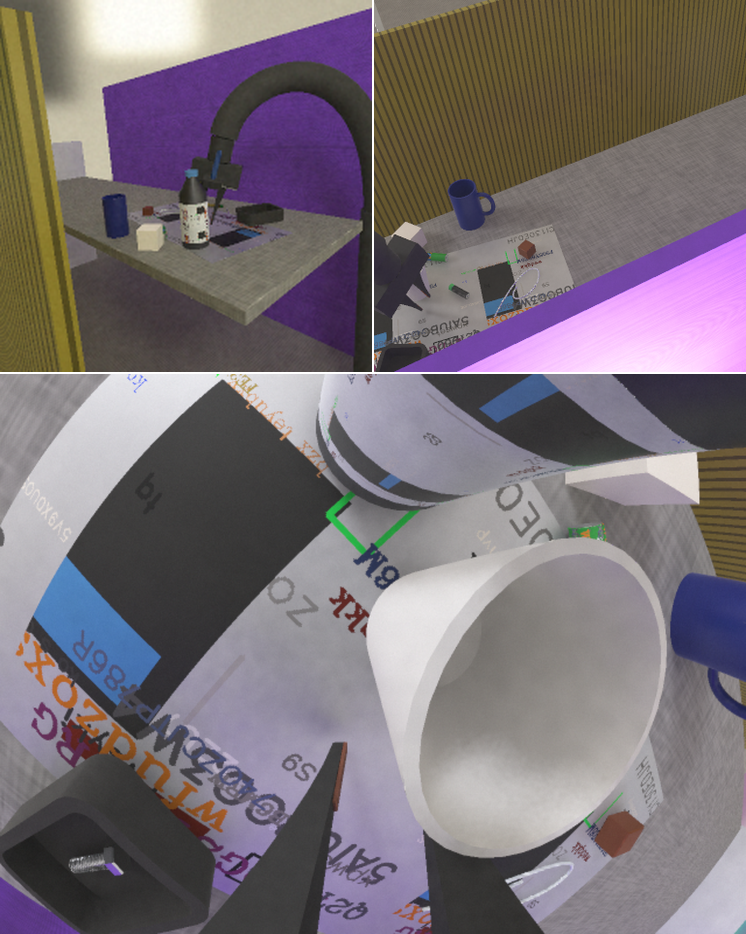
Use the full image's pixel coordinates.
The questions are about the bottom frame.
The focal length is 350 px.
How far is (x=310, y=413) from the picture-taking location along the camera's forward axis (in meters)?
0.11

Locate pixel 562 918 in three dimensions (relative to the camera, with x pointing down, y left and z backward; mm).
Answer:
(298, -214, -275)

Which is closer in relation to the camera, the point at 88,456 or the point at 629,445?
the point at 629,445

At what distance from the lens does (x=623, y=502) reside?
145 mm

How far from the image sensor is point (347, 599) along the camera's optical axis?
0.13 meters

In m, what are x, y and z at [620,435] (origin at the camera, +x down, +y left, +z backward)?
(-0.027, -0.031, -0.030)

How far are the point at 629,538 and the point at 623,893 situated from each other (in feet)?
1.52

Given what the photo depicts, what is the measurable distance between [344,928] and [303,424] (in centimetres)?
28.4

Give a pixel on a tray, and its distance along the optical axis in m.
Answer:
(133, 830), 0.107 m

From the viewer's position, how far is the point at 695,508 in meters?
0.36

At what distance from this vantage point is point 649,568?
0.17 meters

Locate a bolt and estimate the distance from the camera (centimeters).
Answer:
(103, 861), 11.9 centimeters

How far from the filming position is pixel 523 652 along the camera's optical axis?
4.71 inches

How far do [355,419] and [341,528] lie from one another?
0.187 feet

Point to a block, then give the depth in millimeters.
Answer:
(619, 833), 205 millimeters

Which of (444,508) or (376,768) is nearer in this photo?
(444,508)

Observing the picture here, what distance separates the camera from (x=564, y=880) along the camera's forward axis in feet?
0.78

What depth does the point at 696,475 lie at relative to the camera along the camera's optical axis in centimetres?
9.8

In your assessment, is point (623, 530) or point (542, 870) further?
point (542, 870)

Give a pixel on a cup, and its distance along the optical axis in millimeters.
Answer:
[517,687], 119 millimeters

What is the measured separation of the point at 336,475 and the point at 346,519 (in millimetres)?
17
